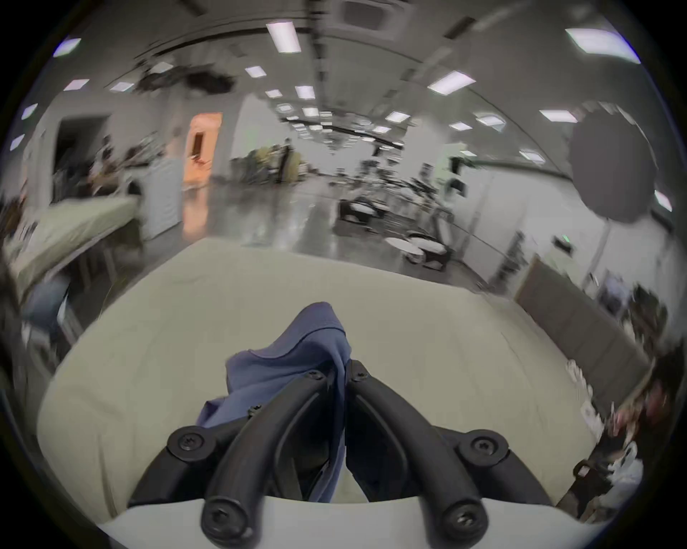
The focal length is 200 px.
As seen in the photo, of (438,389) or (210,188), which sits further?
(210,188)

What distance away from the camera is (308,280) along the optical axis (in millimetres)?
761

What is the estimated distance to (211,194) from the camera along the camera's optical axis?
12.923 feet

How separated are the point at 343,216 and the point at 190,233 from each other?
2.619 m

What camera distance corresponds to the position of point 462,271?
2.982 m

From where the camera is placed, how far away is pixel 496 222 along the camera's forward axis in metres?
2.492

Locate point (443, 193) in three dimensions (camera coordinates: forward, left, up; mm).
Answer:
(2285, -1278, 1059)

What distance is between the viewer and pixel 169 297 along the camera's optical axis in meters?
0.468

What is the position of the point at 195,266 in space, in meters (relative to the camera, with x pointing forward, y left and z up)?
(0.647, 0.567, 0.037)

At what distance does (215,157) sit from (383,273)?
7.158 meters

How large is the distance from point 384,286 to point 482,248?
2.856m

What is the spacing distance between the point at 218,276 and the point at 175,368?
39.4 centimetres

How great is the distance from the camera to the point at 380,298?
76.4 cm

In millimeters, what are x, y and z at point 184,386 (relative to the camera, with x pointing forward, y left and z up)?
(282, 317, -221)

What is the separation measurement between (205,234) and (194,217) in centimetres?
84.4

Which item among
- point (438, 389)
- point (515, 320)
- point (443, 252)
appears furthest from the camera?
point (443, 252)

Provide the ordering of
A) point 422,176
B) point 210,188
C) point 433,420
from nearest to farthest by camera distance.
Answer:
point 433,420, point 210,188, point 422,176

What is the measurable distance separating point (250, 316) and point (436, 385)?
53.1 cm

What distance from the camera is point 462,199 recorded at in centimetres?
339.1

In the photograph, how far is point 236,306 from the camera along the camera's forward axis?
53.0 cm

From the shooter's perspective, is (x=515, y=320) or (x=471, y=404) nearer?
(x=471, y=404)

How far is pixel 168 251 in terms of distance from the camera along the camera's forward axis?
56.76 inches

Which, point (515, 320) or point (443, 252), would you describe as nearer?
point (515, 320)
